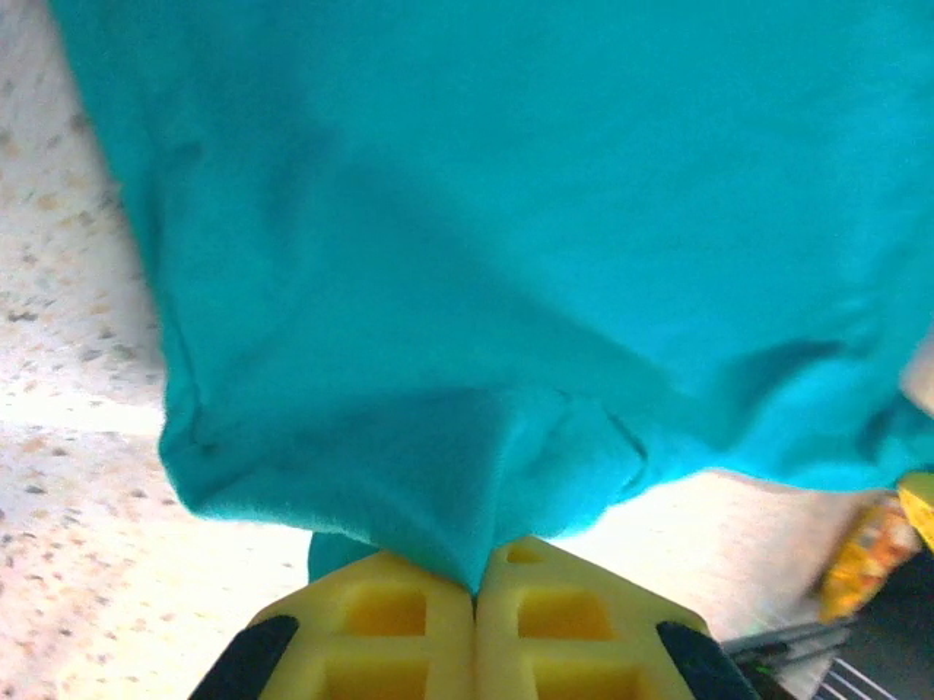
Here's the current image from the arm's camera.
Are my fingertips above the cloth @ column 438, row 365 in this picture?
No.
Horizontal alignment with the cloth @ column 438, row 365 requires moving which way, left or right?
Left.
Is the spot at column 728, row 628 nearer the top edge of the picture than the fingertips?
No.
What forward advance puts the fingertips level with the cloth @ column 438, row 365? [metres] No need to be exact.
0.10 m.
